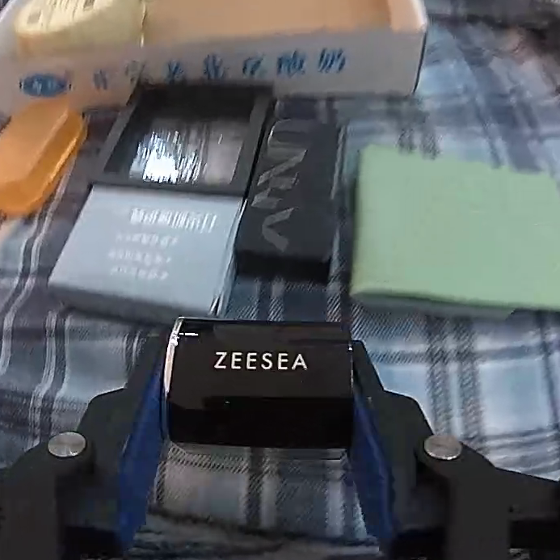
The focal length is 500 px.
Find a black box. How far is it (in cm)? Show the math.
Position in the image: (288, 222)
Opposite edges: (249, 193), (335, 203)
Size in pixels = √((335 − 249)² + (203 − 193)²) = 87 px
True size ≈ 3.2 cm
Depth = focal length × true size / size in pixels = 500 × 3.2 / 87 = 18.4 cm
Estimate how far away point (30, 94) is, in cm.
24.5
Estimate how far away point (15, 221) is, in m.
0.214
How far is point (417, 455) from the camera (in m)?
0.075
